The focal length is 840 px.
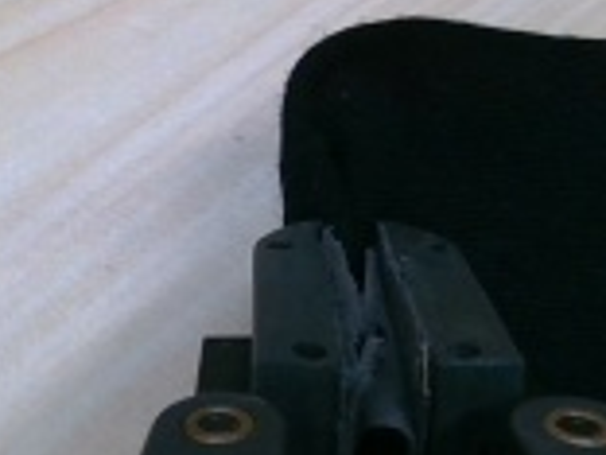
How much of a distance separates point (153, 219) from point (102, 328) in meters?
0.02

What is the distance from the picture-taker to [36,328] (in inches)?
5.14

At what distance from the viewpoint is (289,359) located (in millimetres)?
77

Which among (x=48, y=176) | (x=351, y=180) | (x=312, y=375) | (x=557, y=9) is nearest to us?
(x=312, y=375)

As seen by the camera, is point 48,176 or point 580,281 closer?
point 580,281

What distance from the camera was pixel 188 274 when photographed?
0.450 ft

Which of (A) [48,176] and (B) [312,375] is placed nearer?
(B) [312,375]

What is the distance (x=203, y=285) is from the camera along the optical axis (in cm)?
13.7

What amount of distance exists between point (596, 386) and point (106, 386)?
0.234 feet

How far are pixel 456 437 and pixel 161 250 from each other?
0.07 metres

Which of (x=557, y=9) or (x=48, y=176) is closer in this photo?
(x=48, y=176)

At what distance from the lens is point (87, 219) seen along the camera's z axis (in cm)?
13.9

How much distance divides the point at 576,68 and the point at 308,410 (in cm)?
8.6

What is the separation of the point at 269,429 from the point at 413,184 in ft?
0.20

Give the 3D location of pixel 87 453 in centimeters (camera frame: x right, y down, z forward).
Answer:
(-3.2, 3.4, 12.4)

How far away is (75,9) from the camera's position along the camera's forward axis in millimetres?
157

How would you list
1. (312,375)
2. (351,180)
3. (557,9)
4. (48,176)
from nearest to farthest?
(312,375) < (351,180) < (48,176) < (557,9)

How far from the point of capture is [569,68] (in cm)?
13.8

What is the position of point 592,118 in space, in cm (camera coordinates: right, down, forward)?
(4.5, -1.7, 13.3)

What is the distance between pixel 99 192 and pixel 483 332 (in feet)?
0.27

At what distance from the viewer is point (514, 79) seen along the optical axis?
13.4 centimetres

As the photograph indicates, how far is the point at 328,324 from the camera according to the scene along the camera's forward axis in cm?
8.3

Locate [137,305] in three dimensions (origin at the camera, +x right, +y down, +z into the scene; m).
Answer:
(-0.027, 0.013, 0.134)
